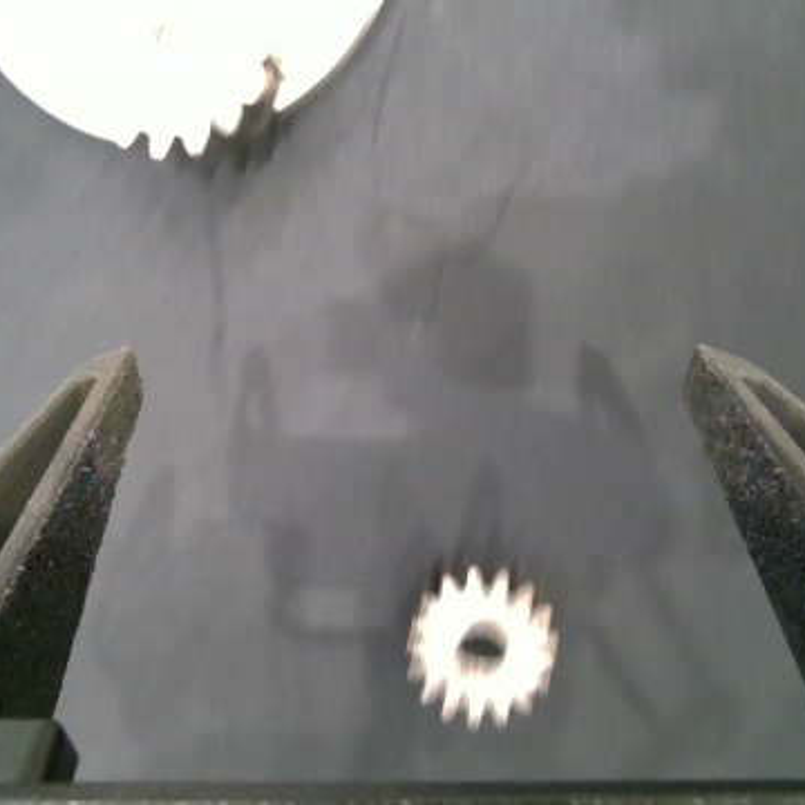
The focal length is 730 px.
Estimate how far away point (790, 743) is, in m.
0.225
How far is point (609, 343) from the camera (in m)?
0.214
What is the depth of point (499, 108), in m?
0.208
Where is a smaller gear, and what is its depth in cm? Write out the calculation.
Pixel: (481, 636)
Edges: (413, 632), (550, 663)
Span in pixels = √((550 − 413)² + (663 − 632)²) = 140 px
Actual span ≈ 4.0 cm
Distance = focal length × actual span / span in pixels = 730 × 4.0 / 140 = 20.9 cm
